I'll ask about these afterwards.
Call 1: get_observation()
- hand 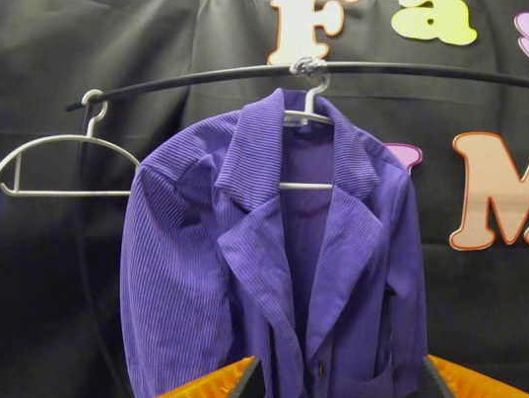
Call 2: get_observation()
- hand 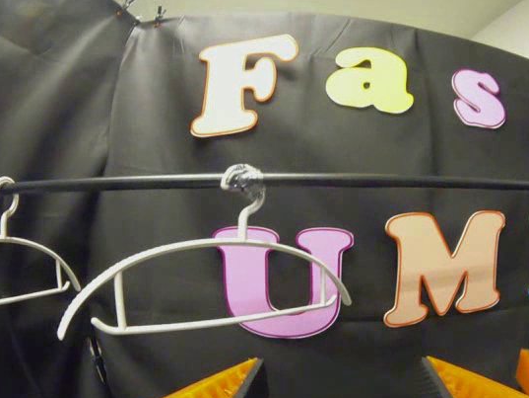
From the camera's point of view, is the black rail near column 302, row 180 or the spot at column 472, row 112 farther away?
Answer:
spot at column 472, row 112
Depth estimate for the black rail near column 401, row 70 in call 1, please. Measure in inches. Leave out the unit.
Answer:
12.6
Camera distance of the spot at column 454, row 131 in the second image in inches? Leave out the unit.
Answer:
25.2
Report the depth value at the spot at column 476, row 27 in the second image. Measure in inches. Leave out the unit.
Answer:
54.2
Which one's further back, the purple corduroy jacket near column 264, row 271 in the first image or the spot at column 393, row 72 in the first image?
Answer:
spot at column 393, row 72 in the first image
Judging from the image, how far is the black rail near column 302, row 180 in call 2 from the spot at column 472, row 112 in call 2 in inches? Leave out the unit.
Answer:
24.1
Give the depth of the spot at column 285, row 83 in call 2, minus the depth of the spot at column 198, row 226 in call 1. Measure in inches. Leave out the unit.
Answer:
16.5
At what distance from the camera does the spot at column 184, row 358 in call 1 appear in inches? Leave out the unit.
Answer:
10.3
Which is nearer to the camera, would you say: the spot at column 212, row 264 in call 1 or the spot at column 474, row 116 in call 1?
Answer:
spot at column 212, row 264 in call 1
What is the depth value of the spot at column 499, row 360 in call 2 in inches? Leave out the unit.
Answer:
20.6
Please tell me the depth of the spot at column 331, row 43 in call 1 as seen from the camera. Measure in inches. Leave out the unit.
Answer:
27.1
